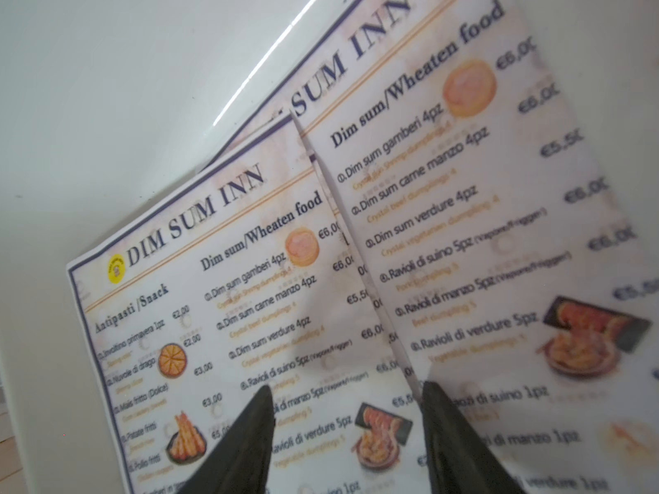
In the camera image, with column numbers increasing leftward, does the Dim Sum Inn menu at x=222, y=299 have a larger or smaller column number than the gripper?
Larger
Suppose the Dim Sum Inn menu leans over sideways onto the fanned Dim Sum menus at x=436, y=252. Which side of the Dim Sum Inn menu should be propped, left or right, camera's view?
Right
